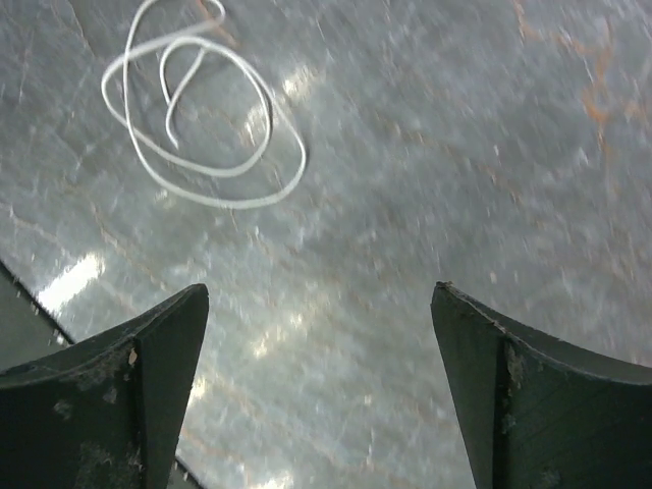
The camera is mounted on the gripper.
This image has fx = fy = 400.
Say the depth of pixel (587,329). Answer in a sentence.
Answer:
The camera sees pixel (587,329) at a depth of 201 millimeters.
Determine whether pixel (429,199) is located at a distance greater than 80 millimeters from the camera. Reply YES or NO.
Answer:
YES
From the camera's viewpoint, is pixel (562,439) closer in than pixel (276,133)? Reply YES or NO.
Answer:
YES
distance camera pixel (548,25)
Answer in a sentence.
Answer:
The range from the camera to pixel (548,25) is 171 millimeters.
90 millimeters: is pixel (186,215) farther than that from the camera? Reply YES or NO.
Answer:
YES
